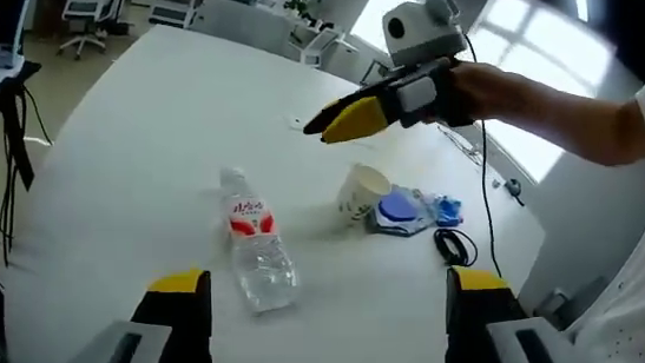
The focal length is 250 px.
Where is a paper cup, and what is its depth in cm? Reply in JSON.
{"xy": [362, 193], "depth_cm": 34.9}
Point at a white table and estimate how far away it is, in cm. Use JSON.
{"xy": [122, 154], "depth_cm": 25.4}
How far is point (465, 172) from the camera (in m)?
1.063
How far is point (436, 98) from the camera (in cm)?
21.0
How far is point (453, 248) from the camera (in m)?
0.488
